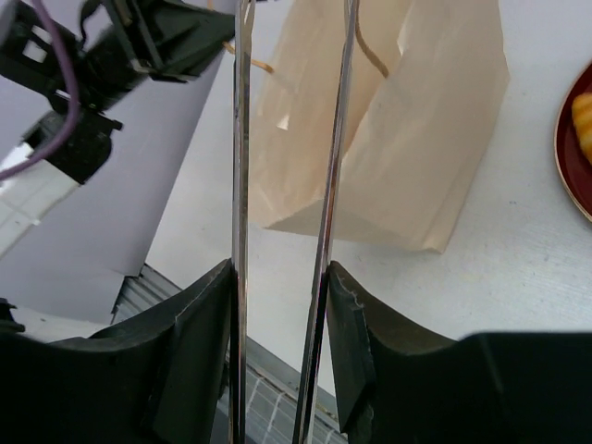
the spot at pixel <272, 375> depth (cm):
60.1
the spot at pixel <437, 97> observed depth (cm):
33.9
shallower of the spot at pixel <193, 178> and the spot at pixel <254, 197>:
spot at pixel <254, 197>
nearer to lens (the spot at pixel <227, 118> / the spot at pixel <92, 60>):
spot at pixel <92, 60>
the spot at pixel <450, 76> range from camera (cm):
34.1
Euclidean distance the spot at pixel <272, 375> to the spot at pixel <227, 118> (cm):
53.9
